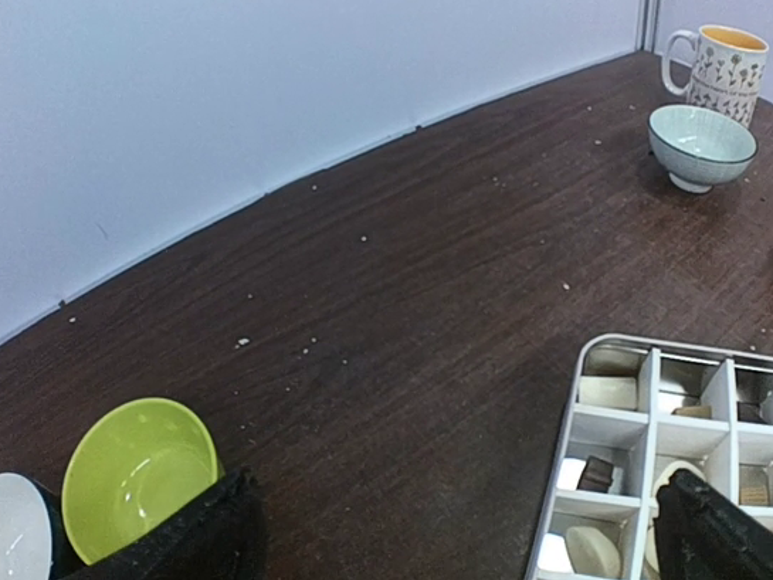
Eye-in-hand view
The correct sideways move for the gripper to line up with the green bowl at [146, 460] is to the left.
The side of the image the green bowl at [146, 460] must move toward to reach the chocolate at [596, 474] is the right.
